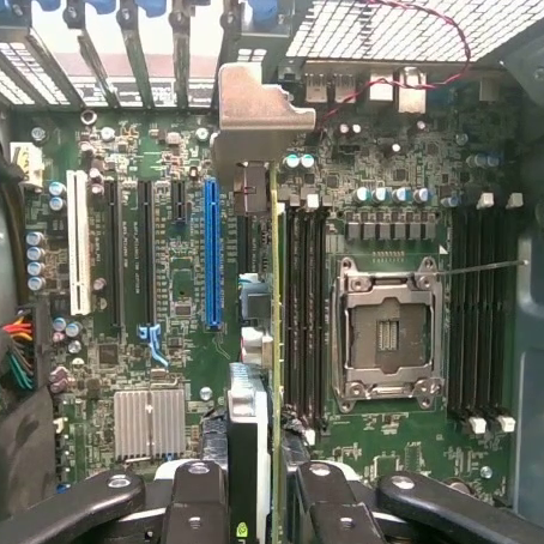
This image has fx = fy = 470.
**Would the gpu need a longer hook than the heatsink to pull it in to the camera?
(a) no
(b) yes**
a

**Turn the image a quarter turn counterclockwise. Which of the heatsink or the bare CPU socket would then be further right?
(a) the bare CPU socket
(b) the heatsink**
b

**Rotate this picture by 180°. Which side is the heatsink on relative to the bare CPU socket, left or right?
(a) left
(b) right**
b

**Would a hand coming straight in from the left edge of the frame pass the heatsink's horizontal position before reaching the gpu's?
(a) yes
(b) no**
a

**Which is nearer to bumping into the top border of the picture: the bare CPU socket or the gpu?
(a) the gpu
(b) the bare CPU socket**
b

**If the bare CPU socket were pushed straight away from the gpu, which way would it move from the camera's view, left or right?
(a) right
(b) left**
a

